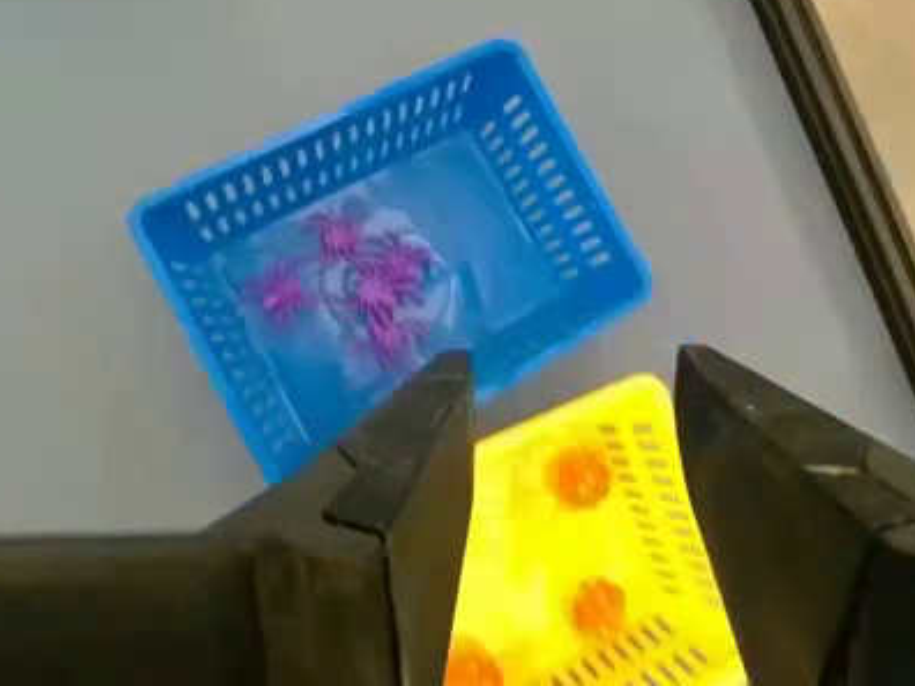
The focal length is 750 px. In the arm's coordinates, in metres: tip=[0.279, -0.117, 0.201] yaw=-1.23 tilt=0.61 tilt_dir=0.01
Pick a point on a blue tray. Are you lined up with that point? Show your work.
Blue tray: at (389, 259)
Where the gripper would land if lowered straight down: (408, 417)
Gap right in the picture ~ -0.010 m
Gap up in the picture ~ 0.064 m
Picture right, in the arm's axes = (cos(yaw), sin(yaw)) = (cos(-1.23), sin(-1.23)) = (0.334, -0.942)
Picture up, in the arm's axes = (-sin(yaw), cos(yaw)) = (0.942, 0.334)
Move = gap right * picture right + gap up * picture up = -0.010 * (0.334, -0.942) + 0.064 * (0.942, 0.334) = (0.057, 0.031) m
Goal = tip + move = (0.279, -0.117) + (0.057, 0.031) = (0.336, -0.086) m
Distance to move = sqrt(0.057**2 + 0.031**2) = 0.065 m
Lined up (within 0.02 m)? 0.065 >= 0.02, so no
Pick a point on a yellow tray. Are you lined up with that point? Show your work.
Yellow tray: at (571, 546)
Where the gripper would land if lowered straight down: (408, 417)
Gap right in the picture ~ 0.069 m
Gap up in the picture ~ -0.052 m
Picture right, in the arm's axes = (cos(yaw), sin(yaw)) = (cos(-1.23), sin(-1.23)) = (0.334, -0.942)
Picture up, in the arm's axes = (-sin(yaw), cos(yaw)) = (0.942, 0.334)
Move = gap right * picture right + gap up * picture up = 0.069 * (0.334, -0.942) + (-0.052) * (0.942, 0.334) = (-0.026, -0.082) m
Goal = tip + move = (0.279, -0.117) + (-0.026, -0.082) = (0.253, -0.199) m
Distance to move = sqrt((-0.026)**2 + (-0.082)**2) = 0.086 m
Lined up (within 0.02 m)? 0.086 >= 0.02, so no
